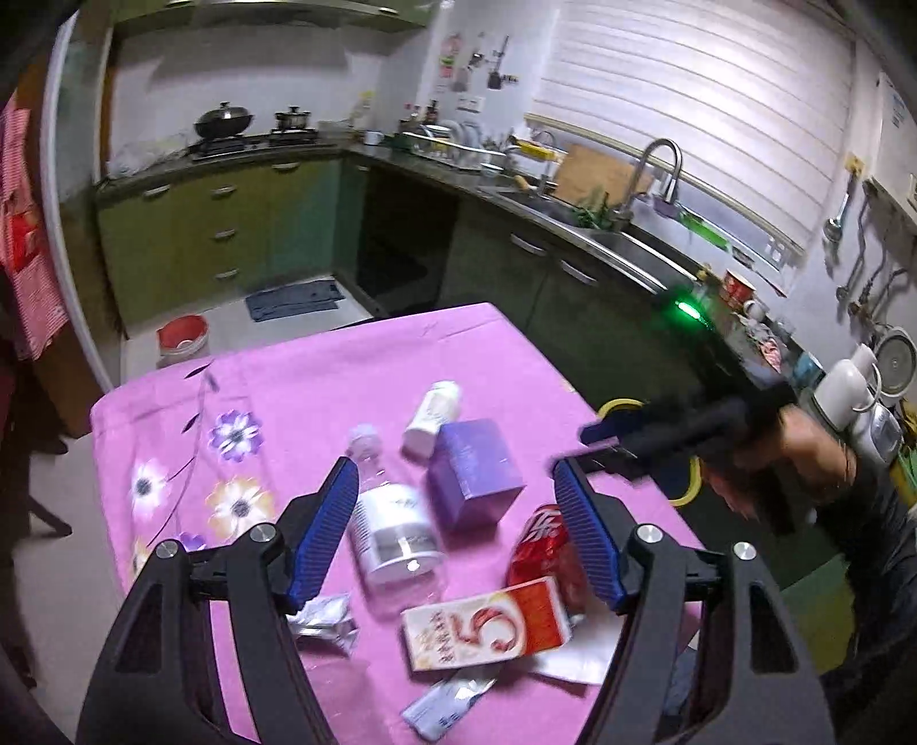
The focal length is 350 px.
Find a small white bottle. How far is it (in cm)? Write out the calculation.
Pixel: (437, 410)
Edges: (412, 456), (455, 383)
Size in the image = sqrt((455 - 412)^2 + (456 - 383)^2) = 85 px
Actual size: about 9.5 cm
Distance from the camera = focal length * actual size / size in the image = 350 * 9.5 / 85 = 39.1 cm
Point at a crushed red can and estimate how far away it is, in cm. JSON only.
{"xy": [545, 552], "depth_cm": 25.7}
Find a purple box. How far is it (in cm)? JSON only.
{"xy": [475, 482], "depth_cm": 27.4}
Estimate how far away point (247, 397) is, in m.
0.355
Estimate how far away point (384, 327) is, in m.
0.484
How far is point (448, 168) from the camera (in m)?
1.311
